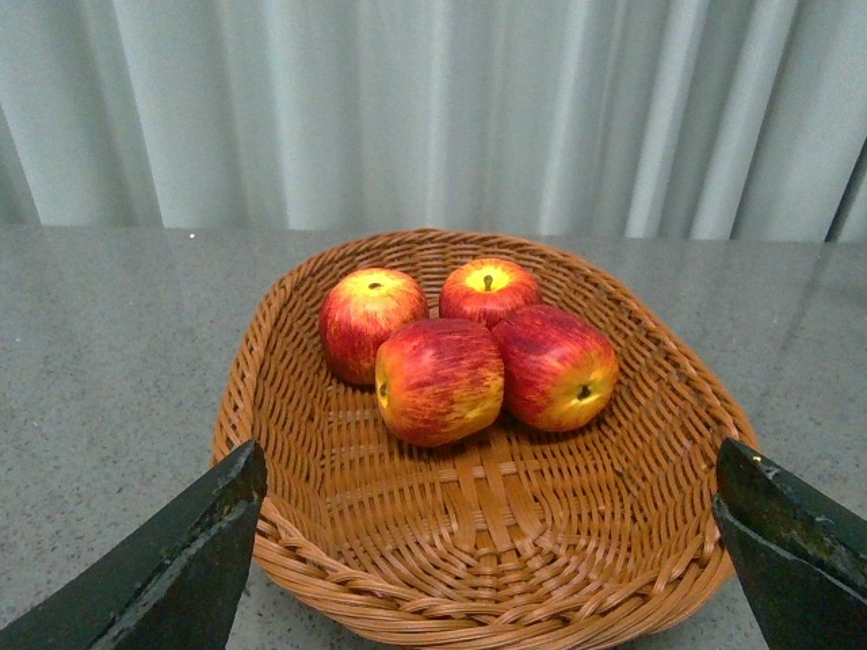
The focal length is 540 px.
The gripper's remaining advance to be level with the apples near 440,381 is 13.9 cm.
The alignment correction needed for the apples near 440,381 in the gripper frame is 0.5 cm left and 8.3 cm down.
